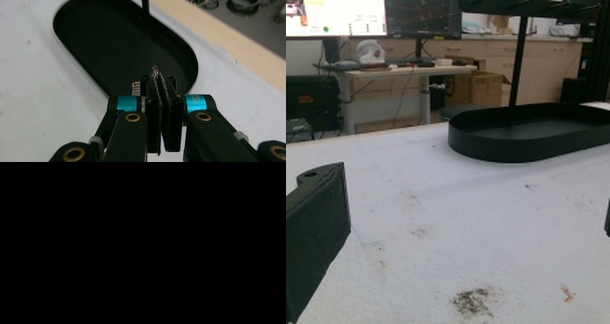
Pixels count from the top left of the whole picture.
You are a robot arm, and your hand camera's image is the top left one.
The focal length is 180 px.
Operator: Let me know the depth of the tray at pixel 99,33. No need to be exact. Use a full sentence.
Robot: The tray at pixel 99,33 appears at a camera distance of 34 cm.
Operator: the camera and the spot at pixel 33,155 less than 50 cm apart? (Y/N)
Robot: Y
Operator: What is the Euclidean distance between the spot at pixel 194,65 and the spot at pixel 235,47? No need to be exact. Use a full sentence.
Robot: The distance from the spot at pixel 194,65 to the spot at pixel 235,47 is 12 cm.
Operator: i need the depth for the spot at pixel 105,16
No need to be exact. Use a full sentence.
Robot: From the viewpoint of this photo, the spot at pixel 105,16 is 36 cm away.
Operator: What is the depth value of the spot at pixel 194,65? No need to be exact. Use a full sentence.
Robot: The distance from the camera to the spot at pixel 194,65 is 28 cm.
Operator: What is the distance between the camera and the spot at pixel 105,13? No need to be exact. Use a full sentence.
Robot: The spot at pixel 105,13 has a depth from the camera of 37 cm.
